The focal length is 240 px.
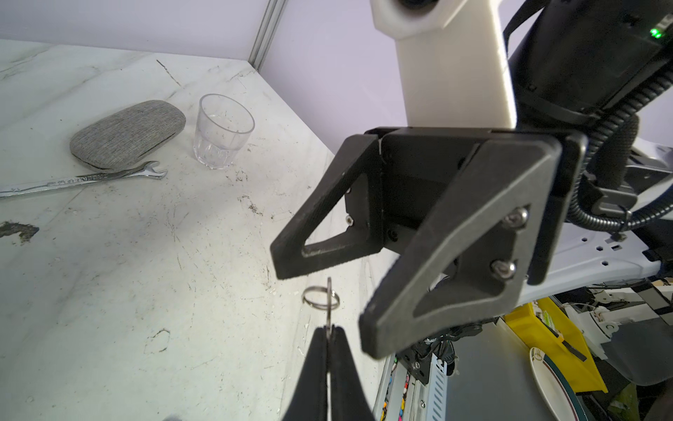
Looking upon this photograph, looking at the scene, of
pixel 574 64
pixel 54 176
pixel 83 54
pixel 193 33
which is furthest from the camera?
pixel 193 33

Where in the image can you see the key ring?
(320,297)

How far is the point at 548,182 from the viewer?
0.268 ft

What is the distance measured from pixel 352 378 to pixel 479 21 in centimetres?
12.0

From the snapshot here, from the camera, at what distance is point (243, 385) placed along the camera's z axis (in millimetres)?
266

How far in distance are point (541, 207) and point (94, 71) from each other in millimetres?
578

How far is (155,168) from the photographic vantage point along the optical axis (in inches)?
13.69

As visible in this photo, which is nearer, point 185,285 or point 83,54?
point 185,285

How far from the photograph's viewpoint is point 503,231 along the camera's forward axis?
3.46 inches

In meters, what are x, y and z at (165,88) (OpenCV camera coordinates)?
(-0.314, -0.211, 0.450)

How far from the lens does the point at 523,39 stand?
13.8cm

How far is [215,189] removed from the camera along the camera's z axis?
390 mm

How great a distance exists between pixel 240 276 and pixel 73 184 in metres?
0.217

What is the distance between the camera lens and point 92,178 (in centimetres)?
29.0

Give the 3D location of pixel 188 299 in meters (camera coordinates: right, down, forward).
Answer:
(-0.169, 0.102, 0.281)

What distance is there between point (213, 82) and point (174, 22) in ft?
0.391

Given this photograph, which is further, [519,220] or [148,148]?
[148,148]

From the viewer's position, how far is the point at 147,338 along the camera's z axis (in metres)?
0.242
